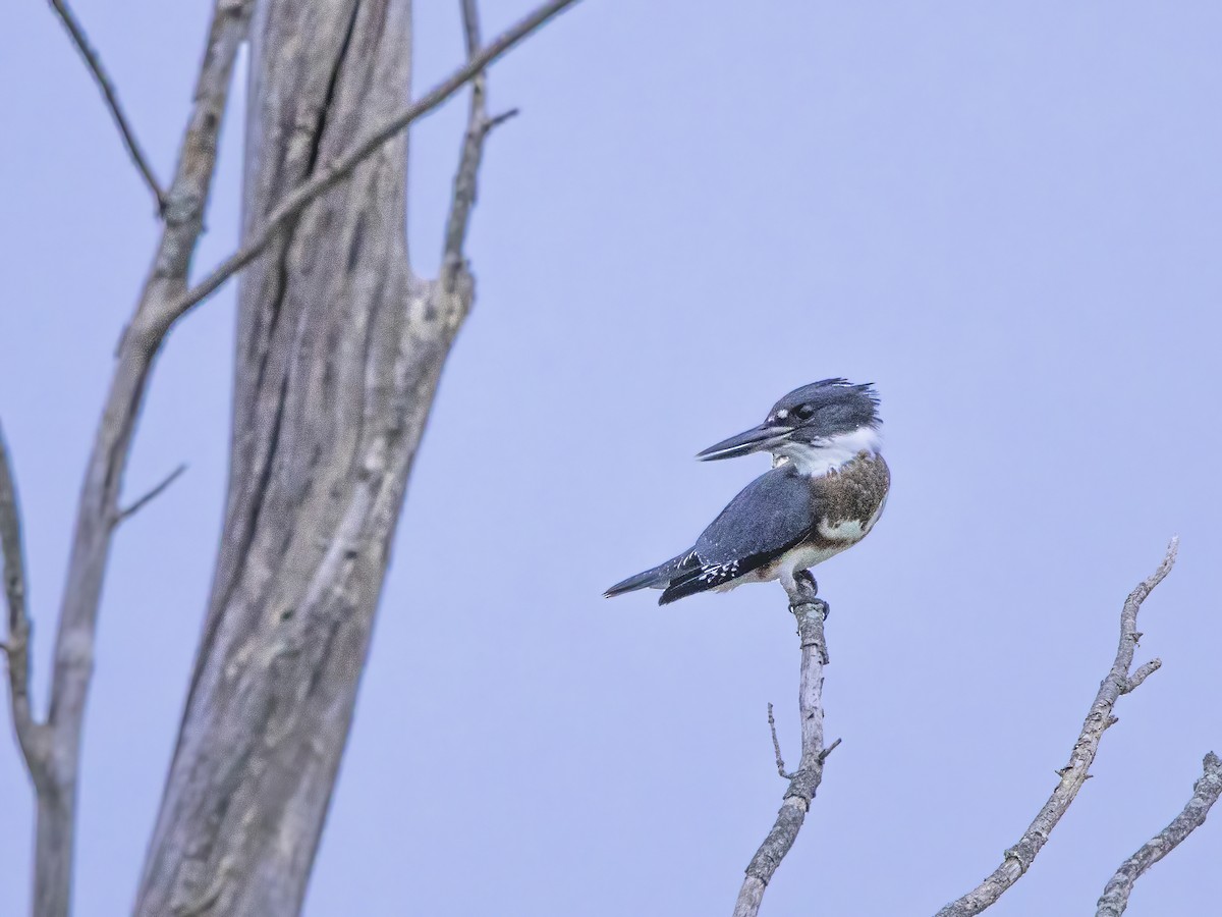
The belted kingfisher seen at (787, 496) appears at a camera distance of 165.4 cm.
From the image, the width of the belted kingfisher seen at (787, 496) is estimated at 11.8 cm.
